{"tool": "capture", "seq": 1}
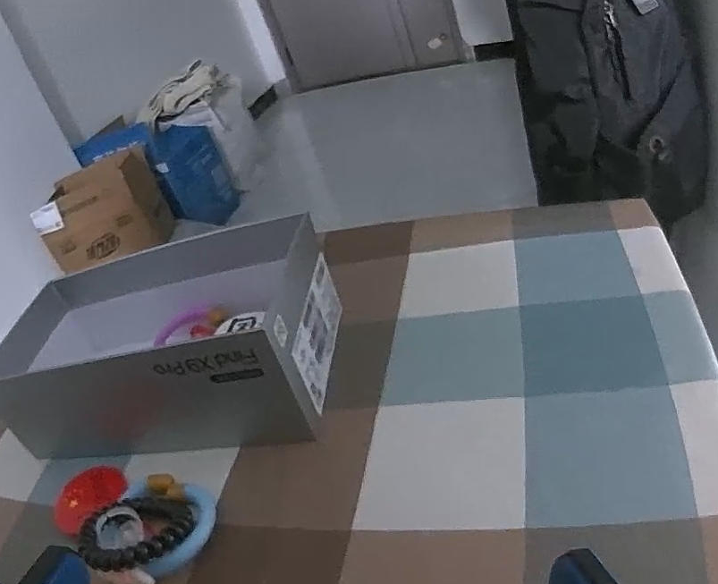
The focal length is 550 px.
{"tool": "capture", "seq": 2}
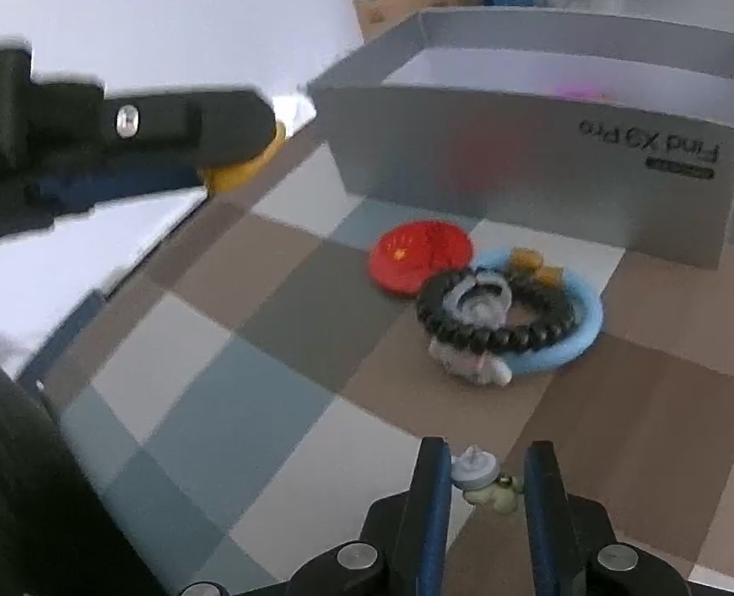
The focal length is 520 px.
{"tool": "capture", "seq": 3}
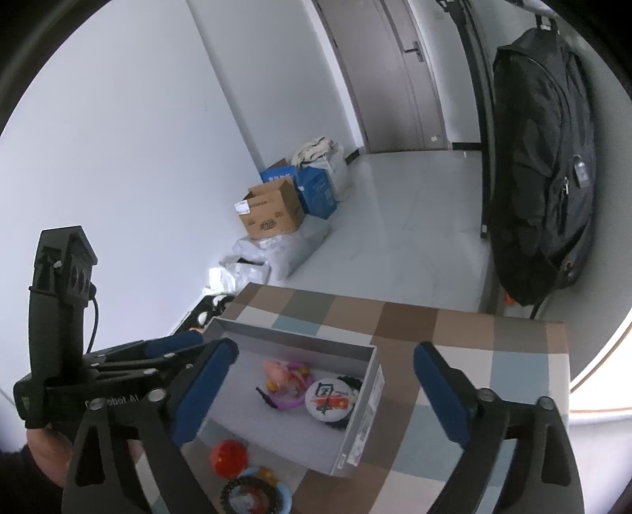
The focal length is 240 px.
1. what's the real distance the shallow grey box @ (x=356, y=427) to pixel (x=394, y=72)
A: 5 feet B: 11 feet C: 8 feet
C: 8 feet
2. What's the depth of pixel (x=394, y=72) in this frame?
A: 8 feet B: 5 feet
B: 5 feet
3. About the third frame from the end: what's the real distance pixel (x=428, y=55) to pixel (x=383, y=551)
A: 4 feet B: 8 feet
B: 8 feet
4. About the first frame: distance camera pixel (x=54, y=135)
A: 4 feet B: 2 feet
A: 4 feet
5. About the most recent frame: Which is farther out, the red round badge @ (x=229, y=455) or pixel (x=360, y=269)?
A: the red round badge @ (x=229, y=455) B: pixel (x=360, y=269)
B: pixel (x=360, y=269)
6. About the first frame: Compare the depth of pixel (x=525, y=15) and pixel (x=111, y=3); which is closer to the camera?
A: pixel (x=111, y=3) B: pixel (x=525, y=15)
B: pixel (x=525, y=15)
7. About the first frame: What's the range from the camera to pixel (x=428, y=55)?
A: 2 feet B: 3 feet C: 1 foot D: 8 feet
D: 8 feet
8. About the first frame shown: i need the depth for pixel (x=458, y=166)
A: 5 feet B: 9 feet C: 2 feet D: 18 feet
A: 5 feet
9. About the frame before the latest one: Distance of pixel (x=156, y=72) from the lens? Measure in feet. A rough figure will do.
3 feet.
